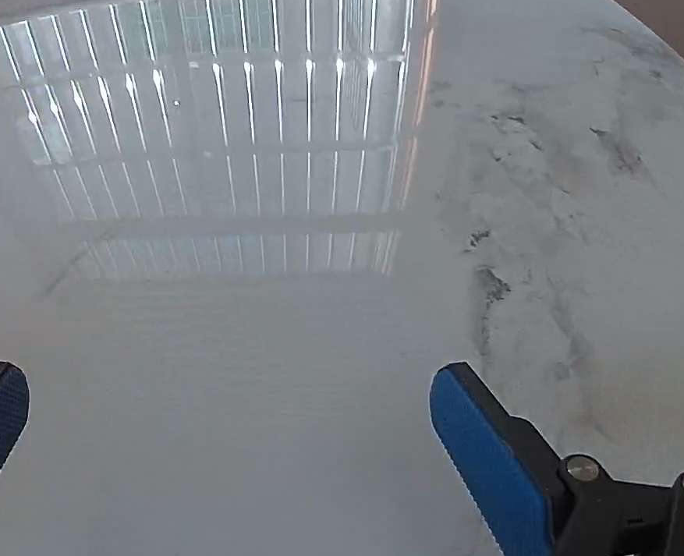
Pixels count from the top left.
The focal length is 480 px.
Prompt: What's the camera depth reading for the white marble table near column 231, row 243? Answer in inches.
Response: 7.2

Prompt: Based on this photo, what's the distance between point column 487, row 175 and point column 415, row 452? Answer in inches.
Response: 5.4

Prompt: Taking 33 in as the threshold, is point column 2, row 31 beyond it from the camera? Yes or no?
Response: no

